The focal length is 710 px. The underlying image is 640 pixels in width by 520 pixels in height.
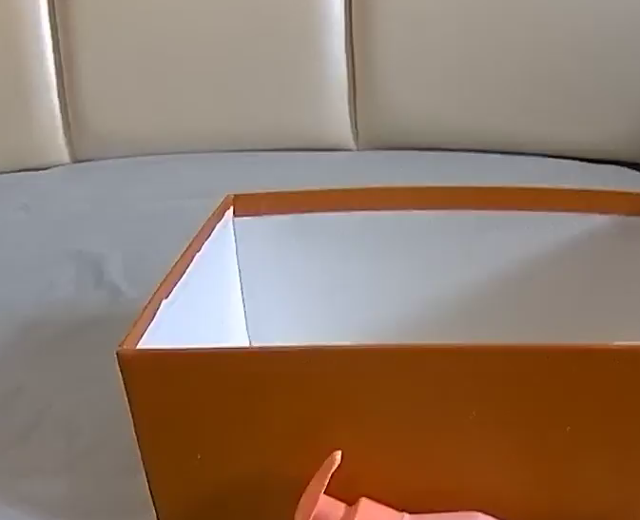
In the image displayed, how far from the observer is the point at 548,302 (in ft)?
1.564

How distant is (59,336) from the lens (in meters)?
0.568

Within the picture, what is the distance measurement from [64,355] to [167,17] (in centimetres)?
68.2

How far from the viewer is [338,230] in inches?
18.77

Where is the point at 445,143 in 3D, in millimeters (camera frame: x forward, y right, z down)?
(1027, 180, -174)

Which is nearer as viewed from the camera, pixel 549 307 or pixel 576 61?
pixel 549 307

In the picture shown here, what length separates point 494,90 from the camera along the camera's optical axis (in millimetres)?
977

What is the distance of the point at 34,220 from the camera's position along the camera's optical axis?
3.010 feet

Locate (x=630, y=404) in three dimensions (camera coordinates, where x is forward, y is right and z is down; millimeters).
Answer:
(252, 120, 52)

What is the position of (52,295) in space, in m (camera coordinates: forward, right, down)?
(0.653, -0.255, 0.026)

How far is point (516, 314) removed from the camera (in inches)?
19.01

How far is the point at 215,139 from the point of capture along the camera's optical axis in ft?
3.624

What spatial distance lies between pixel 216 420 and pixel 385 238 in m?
0.229

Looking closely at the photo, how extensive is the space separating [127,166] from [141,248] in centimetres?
39.8

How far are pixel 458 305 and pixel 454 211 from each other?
2.67 inches

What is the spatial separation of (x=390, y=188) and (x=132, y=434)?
226 millimetres

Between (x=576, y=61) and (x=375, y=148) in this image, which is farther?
(x=375, y=148)

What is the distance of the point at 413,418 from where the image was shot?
266mm

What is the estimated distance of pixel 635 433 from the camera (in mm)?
256

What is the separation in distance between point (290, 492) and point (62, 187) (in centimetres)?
87.4

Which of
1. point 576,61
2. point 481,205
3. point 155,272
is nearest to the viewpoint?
point 481,205

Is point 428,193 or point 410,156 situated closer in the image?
point 428,193

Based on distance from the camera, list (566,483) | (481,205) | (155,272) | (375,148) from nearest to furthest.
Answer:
(566,483) < (481,205) < (155,272) < (375,148)
